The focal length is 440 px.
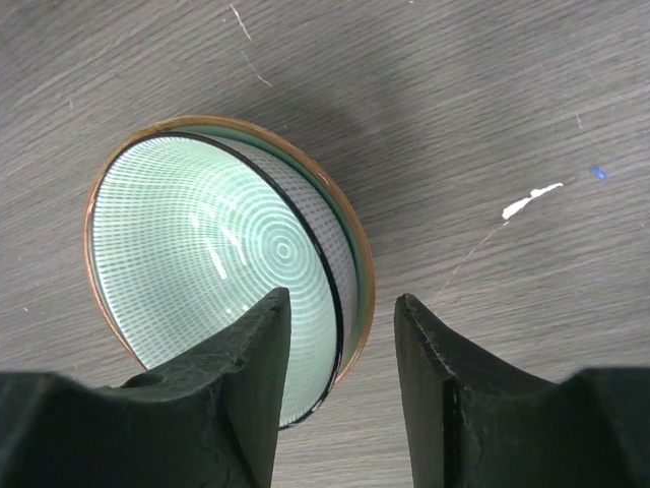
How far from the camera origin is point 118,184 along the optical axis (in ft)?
0.543

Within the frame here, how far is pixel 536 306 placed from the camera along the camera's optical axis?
0.196 meters

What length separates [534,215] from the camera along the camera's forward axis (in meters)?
0.184

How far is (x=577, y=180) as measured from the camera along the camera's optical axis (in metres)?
0.175

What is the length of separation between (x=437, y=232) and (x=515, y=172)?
0.042 meters

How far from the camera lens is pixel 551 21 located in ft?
0.529

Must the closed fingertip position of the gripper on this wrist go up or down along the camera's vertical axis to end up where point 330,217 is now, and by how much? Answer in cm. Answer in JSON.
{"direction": "up", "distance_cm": 2.8}

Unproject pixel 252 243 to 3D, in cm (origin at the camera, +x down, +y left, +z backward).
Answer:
(0.0, 3.1, -19.2)

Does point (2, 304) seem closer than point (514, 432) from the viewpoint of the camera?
No

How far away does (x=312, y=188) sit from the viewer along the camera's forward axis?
14.1 cm

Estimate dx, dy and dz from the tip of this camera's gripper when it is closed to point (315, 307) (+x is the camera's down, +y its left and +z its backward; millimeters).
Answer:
(5, 9, -26)

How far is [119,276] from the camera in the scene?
182 mm

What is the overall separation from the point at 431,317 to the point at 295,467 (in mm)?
203

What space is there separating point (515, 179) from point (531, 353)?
0.278ft

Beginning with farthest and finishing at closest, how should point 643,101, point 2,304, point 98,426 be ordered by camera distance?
point 2,304, point 643,101, point 98,426

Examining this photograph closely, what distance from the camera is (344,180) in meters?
0.205

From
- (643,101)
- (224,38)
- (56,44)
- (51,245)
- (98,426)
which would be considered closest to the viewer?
(98,426)

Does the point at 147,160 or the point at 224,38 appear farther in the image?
the point at 224,38

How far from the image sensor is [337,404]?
0.247m

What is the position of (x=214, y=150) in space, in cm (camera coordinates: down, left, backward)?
(-3.3, 3.8, -15.7)

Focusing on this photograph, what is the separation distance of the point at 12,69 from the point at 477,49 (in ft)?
0.771

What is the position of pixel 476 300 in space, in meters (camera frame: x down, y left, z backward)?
(0.027, -0.072, -0.204)

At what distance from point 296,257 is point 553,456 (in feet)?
0.484

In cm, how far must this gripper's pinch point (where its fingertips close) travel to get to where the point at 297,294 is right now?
4.0

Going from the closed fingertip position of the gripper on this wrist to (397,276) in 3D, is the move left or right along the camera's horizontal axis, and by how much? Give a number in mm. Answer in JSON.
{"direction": "right", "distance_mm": 30}

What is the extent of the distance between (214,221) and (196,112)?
0.062 metres

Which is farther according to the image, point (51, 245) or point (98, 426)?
point (51, 245)
